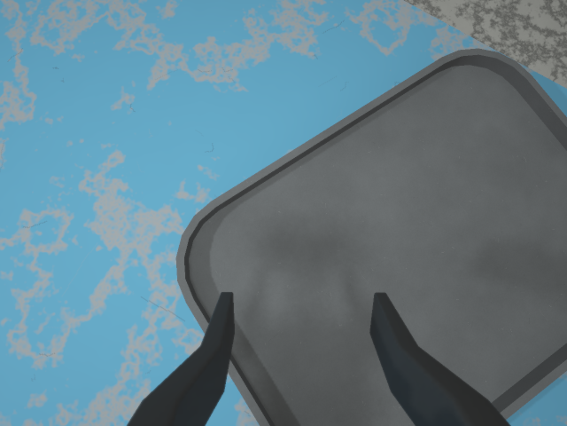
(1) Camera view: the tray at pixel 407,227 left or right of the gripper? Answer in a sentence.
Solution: That's right.
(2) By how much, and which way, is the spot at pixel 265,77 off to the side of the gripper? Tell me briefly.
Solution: For the spot at pixel 265,77: 20 mm left.
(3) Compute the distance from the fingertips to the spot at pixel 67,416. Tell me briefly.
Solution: Estimated at 198 mm.
